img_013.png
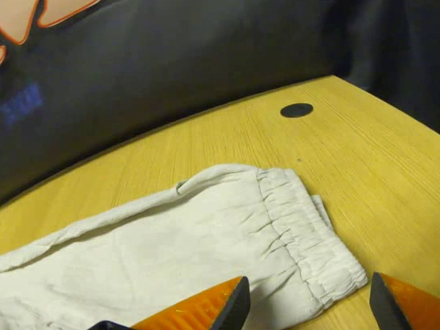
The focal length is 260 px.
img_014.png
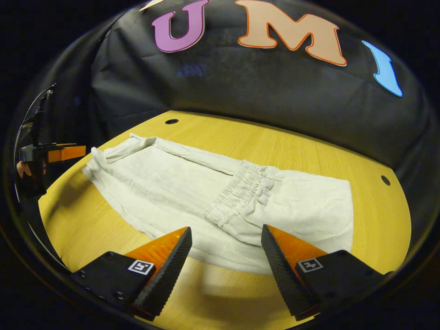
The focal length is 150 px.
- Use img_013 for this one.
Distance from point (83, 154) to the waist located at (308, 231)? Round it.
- roughly 0.57 m
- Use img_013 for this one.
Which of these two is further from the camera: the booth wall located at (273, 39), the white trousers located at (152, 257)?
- The booth wall, I'd say.
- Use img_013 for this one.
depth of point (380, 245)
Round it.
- The depth is 0.16 m.
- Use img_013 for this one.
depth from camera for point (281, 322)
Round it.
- It's 0.14 m away.
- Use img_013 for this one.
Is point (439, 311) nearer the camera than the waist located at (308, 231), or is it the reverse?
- The nearer one is point (439, 311).
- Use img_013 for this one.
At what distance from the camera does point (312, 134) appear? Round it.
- Estimated at 0.33 m.
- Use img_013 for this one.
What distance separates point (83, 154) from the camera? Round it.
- Looks like 0.57 m.
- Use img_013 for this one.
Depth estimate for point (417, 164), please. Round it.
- I'd say 0.21 m.
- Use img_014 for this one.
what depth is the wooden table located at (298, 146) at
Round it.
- I'd say 0.42 m.
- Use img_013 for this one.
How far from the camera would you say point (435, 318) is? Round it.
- About 0.06 m.
